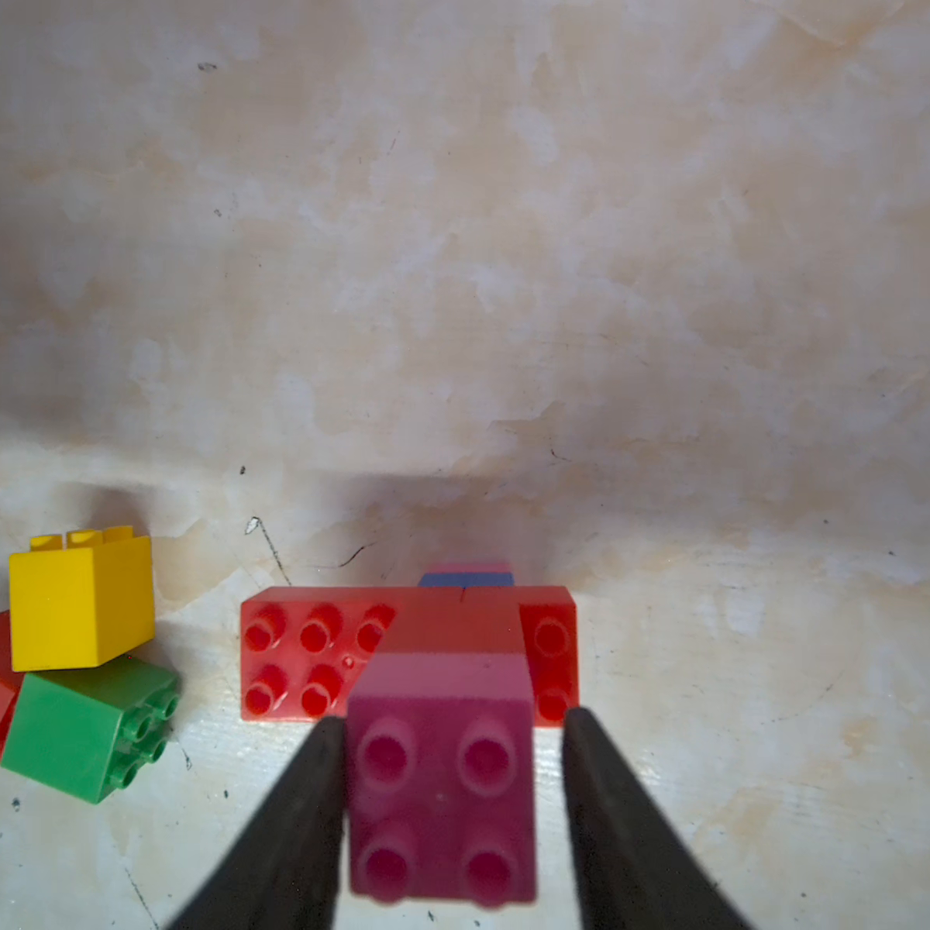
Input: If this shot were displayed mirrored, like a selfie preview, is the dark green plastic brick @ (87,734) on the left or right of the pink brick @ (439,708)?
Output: right
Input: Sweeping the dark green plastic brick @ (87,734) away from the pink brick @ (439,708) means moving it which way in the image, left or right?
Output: left
